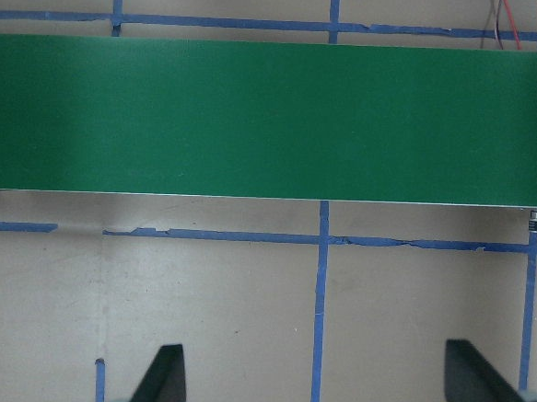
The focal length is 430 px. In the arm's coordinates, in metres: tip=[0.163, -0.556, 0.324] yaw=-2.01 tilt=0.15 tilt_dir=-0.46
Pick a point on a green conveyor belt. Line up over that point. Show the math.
Green conveyor belt: at (103, 114)
Spot straight below the gripper: (291, 258)
Gap right in the image ≈ -0.179 m
Gap up in the image ≈ 0.151 m
Image right, in the arm's axes = (cos(yaw), sin(yaw)) = (cos(-2.01), sin(-2.01)) = (-0.425, -0.905)
Image up, in the arm's axes = (-sin(yaw), cos(yaw)) = (0.905, -0.425)
Move = gap right × image right + gap up × image up = -0.179 × (-0.425, -0.905) + 0.151 × (0.905, -0.425) = (0.213, 0.098) m
New position = tip + move = (0.163, -0.556) + (0.213, 0.098) = (0.376, -0.458) m
Distance to move = √(0.213² + 0.098²) = 0.234 m
Lined up before the move (within 0.02 m)? 0.234 ≥ 0.02, so no
